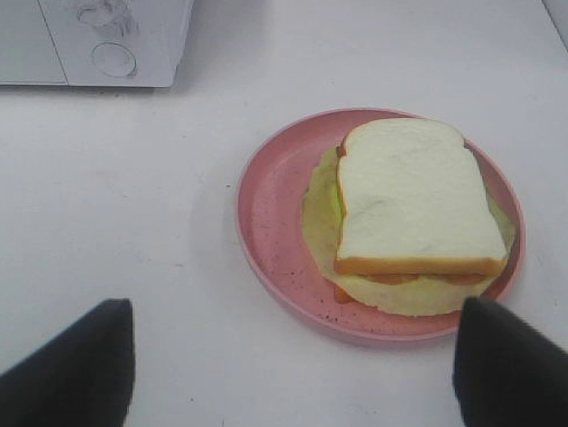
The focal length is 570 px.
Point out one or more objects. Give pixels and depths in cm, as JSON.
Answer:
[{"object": "sandwich", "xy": [417, 196], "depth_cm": 39.0}, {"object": "round pink plate", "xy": [269, 213], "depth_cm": 44.3}]

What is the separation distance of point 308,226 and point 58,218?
19.1cm

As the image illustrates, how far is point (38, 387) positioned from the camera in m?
0.083

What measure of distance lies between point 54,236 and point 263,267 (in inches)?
6.24

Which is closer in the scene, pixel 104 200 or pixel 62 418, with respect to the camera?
pixel 62 418

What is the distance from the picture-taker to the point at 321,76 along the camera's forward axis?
1.800 ft

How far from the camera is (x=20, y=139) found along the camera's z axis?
0.493 metres

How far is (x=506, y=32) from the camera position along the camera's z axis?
0.597m

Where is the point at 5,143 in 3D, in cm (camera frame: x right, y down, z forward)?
(-23.5, -5.9, 49.0)

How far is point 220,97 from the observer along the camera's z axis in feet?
1.731

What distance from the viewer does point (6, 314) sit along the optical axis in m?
0.394

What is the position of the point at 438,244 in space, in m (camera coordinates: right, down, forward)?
(0.099, 0.020, 0.366)

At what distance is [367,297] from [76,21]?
1.031 feet

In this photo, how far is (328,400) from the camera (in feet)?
1.177

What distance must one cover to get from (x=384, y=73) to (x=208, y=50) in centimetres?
17.7

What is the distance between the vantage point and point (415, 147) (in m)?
0.419

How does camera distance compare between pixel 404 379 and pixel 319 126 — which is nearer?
pixel 404 379

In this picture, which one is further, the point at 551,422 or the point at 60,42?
the point at 60,42
